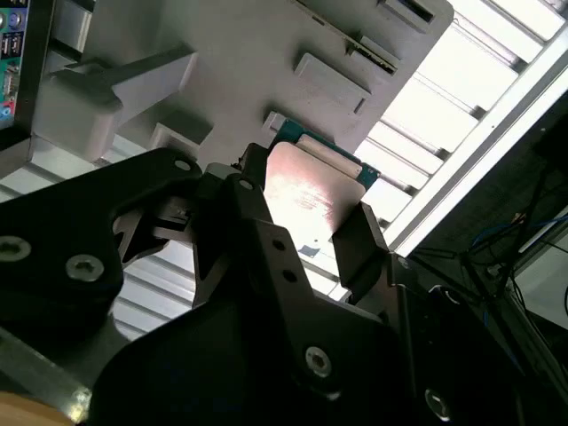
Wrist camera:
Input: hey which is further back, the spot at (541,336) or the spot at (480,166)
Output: the spot at (541,336)
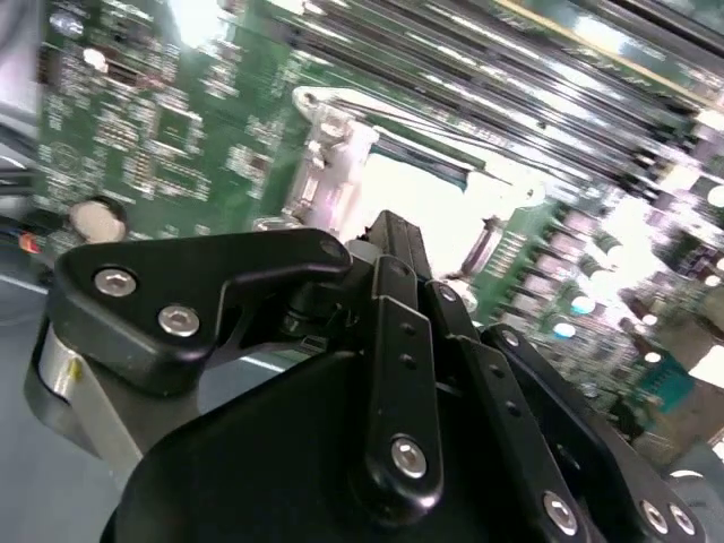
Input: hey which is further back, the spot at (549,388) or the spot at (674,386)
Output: the spot at (674,386)
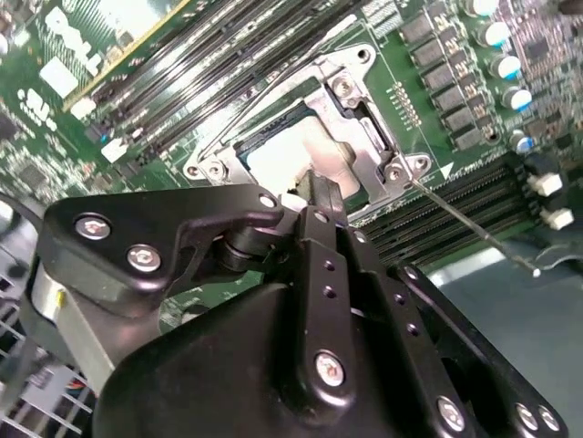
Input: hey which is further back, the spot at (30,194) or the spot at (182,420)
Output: the spot at (30,194)
